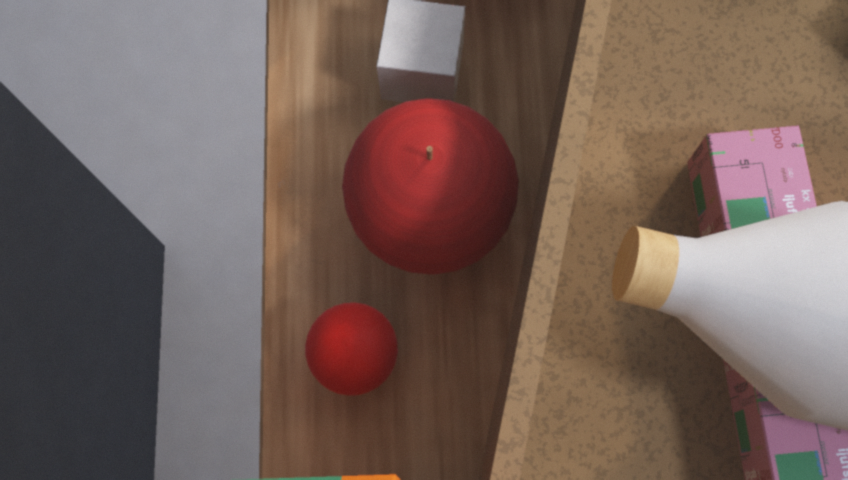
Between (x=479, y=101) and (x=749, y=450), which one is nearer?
(x=749, y=450)

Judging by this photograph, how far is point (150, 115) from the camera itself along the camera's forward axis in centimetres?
149.5

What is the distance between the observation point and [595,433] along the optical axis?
0.444m

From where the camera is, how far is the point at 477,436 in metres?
0.447

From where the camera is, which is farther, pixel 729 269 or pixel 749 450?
pixel 749 450

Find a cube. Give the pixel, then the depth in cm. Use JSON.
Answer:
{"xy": [420, 51], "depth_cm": 46.2}

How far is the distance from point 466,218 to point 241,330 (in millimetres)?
1037

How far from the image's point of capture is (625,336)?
457mm

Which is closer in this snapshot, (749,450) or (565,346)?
(749,450)

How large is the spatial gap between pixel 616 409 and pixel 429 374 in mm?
90

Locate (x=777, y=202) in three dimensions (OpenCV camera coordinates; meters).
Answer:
(0.162, -0.017, 0.435)

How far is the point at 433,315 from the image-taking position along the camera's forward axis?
1.523 ft

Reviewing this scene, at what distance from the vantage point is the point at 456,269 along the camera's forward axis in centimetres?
43.4

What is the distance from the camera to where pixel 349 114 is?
49.5 centimetres

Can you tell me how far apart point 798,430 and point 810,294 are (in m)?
0.092

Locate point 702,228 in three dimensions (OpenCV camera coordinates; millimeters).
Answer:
(137, -6, 466)

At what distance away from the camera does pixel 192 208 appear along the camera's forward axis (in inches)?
57.09

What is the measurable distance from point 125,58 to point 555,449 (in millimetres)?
1271
